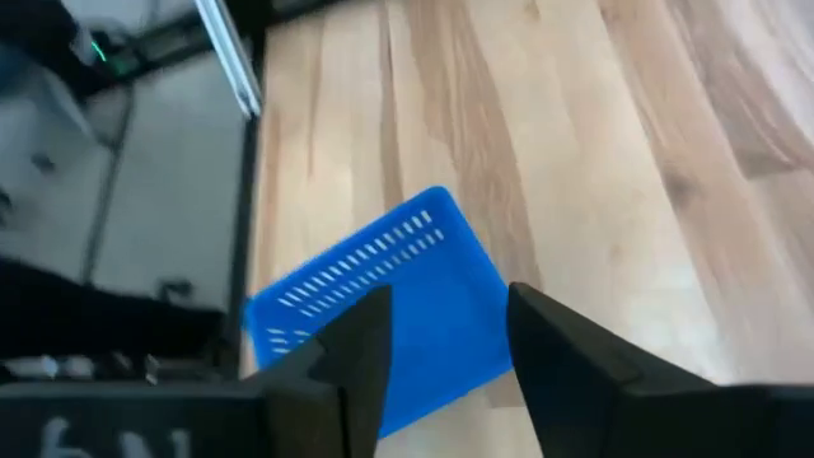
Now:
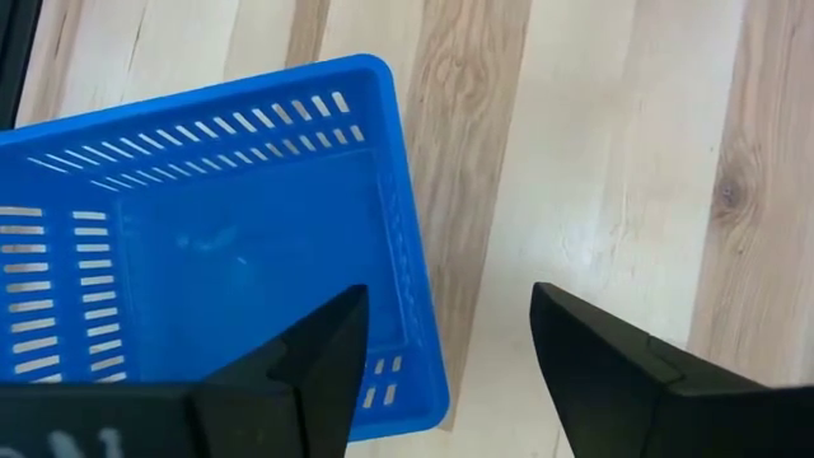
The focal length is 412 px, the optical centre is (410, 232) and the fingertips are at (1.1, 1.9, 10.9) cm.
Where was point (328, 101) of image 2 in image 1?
[420, 217]
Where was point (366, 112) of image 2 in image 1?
[442, 218]
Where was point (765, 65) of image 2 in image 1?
[657, 110]
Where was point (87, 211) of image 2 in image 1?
[300, 330]
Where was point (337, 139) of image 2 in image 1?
[429, 241]
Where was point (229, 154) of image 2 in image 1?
[372, 270]
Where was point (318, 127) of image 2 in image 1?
[417, 236]
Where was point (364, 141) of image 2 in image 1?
[444, 238]
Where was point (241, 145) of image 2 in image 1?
[376, 262]
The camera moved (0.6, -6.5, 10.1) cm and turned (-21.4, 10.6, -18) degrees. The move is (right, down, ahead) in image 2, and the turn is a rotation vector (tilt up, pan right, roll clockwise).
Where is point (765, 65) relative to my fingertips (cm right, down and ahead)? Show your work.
Match in image 1: (657, 110)
Lens distortion: small
With the camera's turn undone = (657, 110) rotated by (21.4, -10.6, 18) degrees = (642, 23)
Parallax in x = 642 − 765 = -123 px
Pixels from centre = 642 − 410 = 232 px
Depth = (focal length × move right − pixels from centre × move ahead) ÷ parallax = (412 × 0.6 − 232 × 10.1) ÷ (-123) = (247.2 − 2343.2) ÷ (-123) = -2096 ÷ (-123) = 17.0 cm
Right of the camera ≈ 14.8 cm
Down from the camera ≈ -7.0 cm
From the fingertips = (right, down, depth) − fingertips = (14.8, -7.0, 17.0) − (1.1, 1.9, 10.9) = (13.7, -8.9, 6.1) cm
Would the fingertips close on that exact spot? no
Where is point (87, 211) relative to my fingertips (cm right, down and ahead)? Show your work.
Match in image 1: (300, 330)
Lens distortion: small
With the camera's turn undone = (300, 330) rotated by (21.4, -10.6, 18) degrees = (211, 123)
Parallax in x = 211 − 87 = 124 px
Pixels from centre = 211 − 410 = -199 px
Depth = (focal length × move right − pixels from centre × move ahead) ÷ parallax = (412 × 0.6 − (-199) × 10.1) ÷ 124 = (247.2 − (-2009.9)) ÷ 124 = 2257.1 ÷ 124 = 18.2 cm
Right of the camera ≈ -14.5 cm
Down from the camera ≈ -0.9 cm
From the fingertips = (right, down, depth) − fingertips = (-14.5, -0.9, 18.2) − (1.1, 1.9, 10.9) = (-15.6, -2.8, 7.3) cm
Would the fingertips close on that exact spot? no
